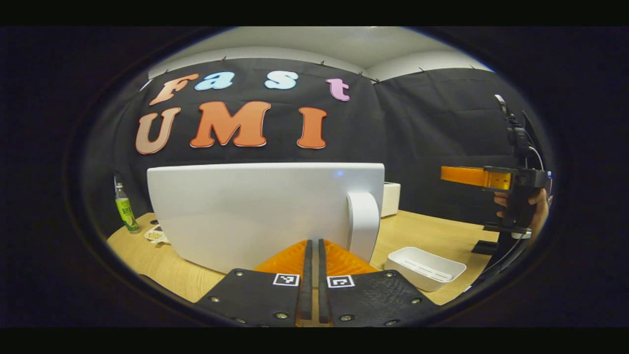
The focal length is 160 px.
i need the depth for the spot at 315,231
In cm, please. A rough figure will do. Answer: 15 cm.
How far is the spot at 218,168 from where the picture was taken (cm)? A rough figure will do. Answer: 13 cm.
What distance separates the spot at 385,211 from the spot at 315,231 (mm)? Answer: 504 mm.
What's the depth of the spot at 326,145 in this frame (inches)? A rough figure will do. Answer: 33 in.
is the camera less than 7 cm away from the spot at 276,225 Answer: No.
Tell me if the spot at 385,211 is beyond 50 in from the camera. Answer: No.
